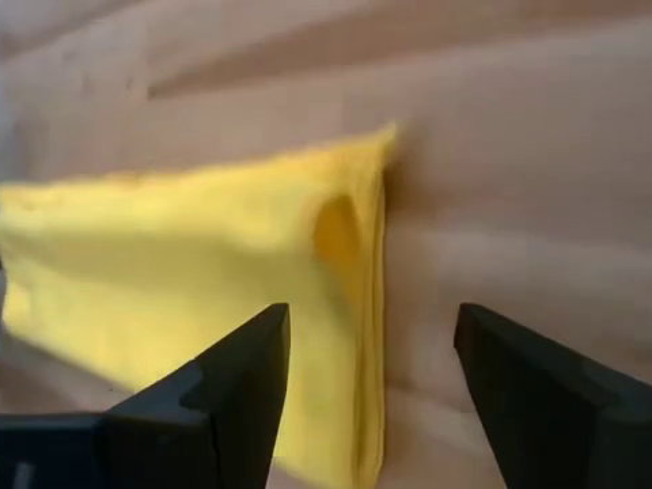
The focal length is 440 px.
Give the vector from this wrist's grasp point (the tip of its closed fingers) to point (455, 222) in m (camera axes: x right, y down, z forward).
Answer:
(0.020, -0.025, 0.002)

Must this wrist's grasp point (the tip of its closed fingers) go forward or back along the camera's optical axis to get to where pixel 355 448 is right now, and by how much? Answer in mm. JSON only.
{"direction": "forward", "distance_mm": 22}

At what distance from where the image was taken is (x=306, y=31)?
0.136 meters

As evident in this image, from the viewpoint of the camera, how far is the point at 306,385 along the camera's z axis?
0.141 meters

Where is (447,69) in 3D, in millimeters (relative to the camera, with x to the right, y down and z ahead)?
(30, -44, 109)

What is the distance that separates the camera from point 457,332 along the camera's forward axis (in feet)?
0.357

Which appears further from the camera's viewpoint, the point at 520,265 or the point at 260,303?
the point at 260,303

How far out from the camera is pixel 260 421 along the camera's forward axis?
3.06 inches

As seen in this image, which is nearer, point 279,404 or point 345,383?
point 279,404

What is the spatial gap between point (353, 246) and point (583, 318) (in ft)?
0.194

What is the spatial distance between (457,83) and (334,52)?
0.135 feet

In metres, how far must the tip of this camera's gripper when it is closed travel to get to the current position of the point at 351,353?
0.024

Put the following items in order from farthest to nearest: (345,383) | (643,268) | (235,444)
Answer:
(345,383) > (643,268) > (235,444)

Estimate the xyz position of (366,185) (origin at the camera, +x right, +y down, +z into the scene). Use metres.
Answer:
(0.011, -0.016, 0.121)

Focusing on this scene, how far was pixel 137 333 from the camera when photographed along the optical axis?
0.689 ft

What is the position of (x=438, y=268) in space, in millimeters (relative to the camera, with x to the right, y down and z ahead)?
(29, 6, 115)

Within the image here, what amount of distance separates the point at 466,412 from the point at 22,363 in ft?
1.166

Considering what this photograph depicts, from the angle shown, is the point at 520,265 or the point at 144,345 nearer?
the point at 520,265

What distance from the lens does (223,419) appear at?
0.061 m

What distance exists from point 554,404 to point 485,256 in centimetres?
4.6

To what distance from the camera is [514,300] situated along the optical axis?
0.103 m

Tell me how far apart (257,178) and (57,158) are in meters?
0.188

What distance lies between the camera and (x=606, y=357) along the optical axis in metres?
0.092

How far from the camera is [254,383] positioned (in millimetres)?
74

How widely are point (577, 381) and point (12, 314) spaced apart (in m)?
0.362

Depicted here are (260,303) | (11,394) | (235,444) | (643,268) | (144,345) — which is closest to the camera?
(235,444)

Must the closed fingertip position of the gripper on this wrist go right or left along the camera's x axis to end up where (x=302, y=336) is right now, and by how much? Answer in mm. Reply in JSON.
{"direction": "left", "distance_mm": 20}
